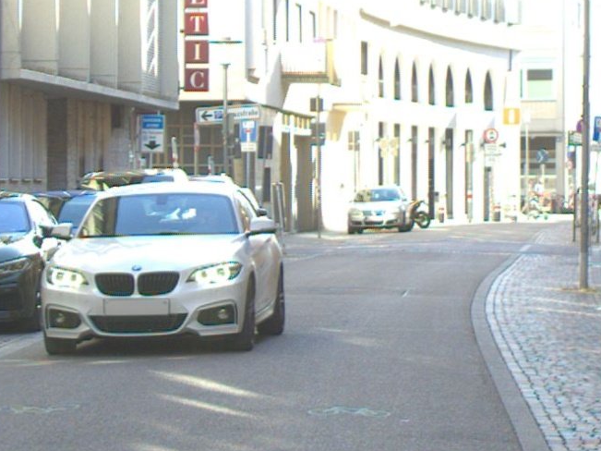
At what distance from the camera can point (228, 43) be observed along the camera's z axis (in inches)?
2690

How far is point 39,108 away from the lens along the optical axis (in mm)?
49715

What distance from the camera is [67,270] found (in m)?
26.1

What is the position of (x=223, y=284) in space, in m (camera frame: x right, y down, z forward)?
(-0.63, 0.48, 26.11)

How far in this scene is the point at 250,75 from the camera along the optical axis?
79832 mm

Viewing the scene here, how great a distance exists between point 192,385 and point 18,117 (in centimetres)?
2607

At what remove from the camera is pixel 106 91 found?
5879 cm

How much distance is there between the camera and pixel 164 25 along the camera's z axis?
62023 millimetres

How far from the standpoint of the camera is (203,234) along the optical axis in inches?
1053

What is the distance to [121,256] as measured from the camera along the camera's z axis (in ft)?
86.4

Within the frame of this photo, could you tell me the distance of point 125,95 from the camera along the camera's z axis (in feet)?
198

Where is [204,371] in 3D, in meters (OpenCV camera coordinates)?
(-0.70, 1.06, 23.06)

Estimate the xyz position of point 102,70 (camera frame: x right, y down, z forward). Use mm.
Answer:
(-3440, -2660, 54699)
